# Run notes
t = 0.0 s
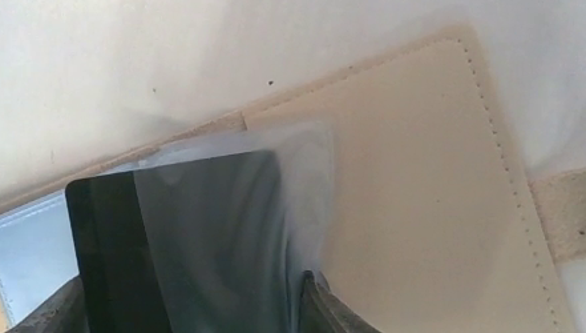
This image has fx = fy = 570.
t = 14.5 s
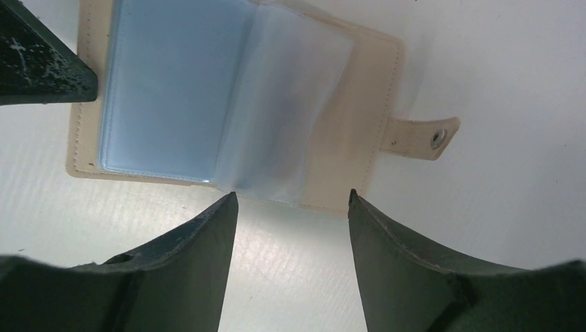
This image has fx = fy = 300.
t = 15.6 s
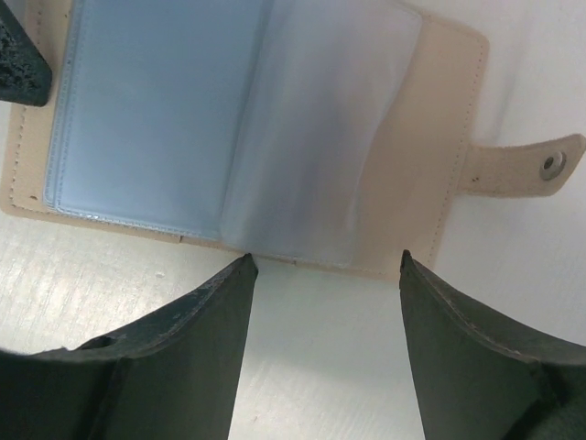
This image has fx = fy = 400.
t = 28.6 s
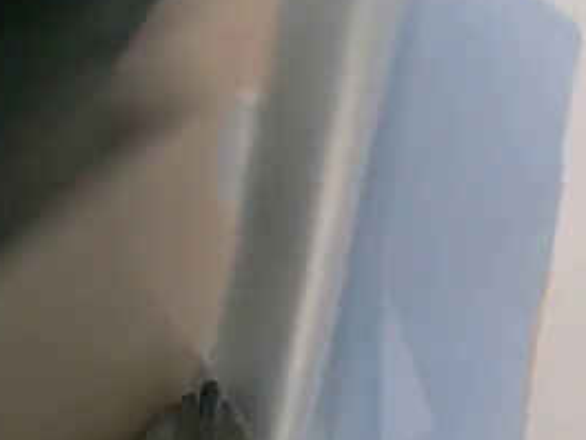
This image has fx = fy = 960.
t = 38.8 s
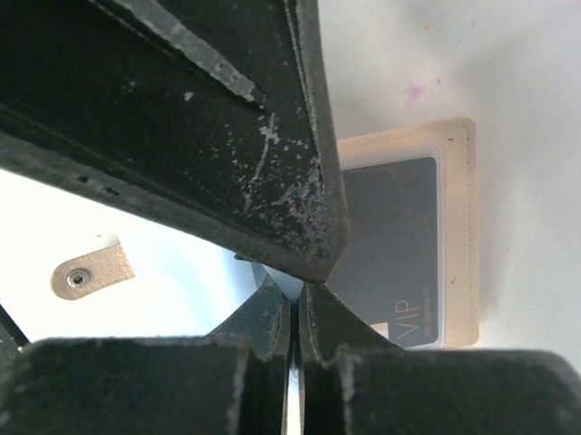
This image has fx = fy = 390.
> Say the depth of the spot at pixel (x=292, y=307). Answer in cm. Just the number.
10
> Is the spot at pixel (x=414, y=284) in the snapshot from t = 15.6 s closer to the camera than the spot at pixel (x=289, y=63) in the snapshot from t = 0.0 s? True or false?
True.
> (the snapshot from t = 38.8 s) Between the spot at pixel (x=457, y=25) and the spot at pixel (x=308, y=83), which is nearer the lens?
spot at pixel (x=308, y=83)
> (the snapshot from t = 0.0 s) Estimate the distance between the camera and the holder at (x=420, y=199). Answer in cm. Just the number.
15
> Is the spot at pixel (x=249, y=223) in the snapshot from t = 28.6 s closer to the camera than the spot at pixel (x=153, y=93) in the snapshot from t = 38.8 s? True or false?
False.
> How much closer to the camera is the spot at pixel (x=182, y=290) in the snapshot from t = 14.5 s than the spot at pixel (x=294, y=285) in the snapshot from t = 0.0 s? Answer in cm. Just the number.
7
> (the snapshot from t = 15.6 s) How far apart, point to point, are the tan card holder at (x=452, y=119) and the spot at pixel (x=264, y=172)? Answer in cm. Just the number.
8
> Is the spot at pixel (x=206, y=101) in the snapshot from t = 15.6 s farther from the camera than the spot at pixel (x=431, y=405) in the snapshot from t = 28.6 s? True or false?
False.
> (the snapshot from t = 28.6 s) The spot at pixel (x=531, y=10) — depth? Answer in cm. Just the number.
23
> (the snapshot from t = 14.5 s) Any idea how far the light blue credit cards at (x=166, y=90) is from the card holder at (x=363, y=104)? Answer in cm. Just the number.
11
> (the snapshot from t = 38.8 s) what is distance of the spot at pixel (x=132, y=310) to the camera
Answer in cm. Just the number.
22
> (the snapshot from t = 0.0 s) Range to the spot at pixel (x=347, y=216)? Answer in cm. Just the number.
15
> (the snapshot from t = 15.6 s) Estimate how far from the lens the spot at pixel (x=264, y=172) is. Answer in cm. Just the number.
14
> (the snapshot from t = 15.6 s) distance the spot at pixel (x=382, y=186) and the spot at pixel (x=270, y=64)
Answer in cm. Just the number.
6
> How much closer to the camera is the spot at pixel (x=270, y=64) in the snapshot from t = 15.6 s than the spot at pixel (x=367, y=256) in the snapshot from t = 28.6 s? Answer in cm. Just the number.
5
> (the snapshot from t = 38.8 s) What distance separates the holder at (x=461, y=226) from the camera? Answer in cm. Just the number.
18
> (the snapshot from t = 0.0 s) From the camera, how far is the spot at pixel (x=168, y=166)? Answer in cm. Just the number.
14
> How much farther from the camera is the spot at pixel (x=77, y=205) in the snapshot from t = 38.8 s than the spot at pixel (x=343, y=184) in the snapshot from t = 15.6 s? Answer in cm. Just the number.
7
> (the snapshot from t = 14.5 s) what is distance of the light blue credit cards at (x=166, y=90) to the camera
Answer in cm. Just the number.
15
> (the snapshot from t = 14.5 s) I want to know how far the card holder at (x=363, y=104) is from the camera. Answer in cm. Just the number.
17
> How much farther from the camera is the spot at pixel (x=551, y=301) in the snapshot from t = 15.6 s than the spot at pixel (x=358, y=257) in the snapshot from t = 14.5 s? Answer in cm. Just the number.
5
